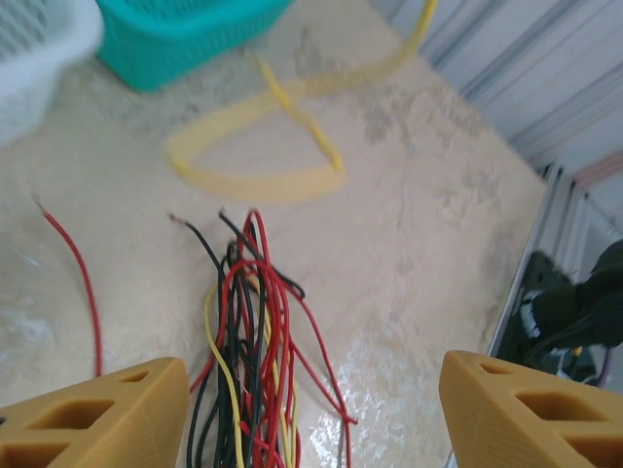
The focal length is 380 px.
Query: Based on the image, should the gripper go right or left to steer clear of the white basket at column 63, row 41?
Result: right
Query: Compared to the teal basket at column 157, row 39, does the white basket at column 63, row 41 lie to the left or the right in this wrist-camera image?
Result: left
